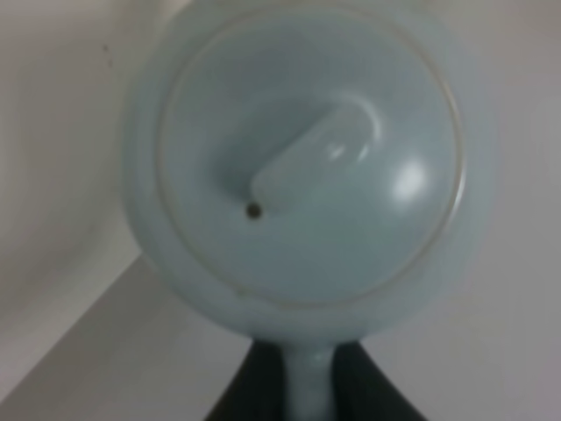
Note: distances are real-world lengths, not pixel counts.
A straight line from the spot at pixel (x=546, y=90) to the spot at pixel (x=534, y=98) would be 10 mm long.
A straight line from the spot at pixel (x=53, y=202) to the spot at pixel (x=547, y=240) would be 276 mm long.
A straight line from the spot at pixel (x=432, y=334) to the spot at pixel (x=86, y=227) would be 208 mm long.
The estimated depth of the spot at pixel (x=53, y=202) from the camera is 213 mm.
